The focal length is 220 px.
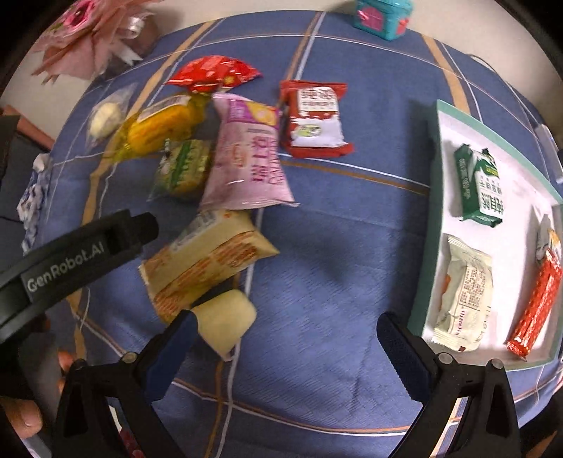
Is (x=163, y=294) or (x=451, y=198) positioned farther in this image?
(x=451, y=198)

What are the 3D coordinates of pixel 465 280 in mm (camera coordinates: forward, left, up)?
(114, -130, -23)

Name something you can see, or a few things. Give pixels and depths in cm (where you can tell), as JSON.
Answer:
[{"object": "crumpled red pack", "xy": [210, 73], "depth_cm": 13.9}, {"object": "red-and-white pack", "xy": [314, 117], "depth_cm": 14.0}, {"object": "white tray", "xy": [427, 246], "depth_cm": 13.6}, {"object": "pink pack", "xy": [246, 155], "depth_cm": 12.3}, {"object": "orange-beige pack", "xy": [208, 260], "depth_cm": 12.2}, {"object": "teal box", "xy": [381, 15]}]

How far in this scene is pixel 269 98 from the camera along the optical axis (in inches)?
6.83

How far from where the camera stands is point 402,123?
0.156 metres

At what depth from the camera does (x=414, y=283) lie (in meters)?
0.138

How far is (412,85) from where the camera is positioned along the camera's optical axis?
0.528 ft

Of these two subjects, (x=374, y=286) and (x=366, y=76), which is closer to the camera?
(x=374, y=286)

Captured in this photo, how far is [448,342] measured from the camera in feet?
0.358

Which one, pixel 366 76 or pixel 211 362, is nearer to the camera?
pixel 211 362

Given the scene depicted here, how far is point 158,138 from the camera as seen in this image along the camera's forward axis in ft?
0.519

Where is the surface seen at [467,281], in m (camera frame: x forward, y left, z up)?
(0.114, -0.132, -0.024)

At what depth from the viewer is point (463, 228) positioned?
13.6 centimetres

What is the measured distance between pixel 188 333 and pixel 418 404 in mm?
185

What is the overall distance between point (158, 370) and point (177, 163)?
151 mm

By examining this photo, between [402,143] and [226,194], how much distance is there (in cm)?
15.3

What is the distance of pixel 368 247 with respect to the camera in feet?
0.477

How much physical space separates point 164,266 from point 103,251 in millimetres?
58
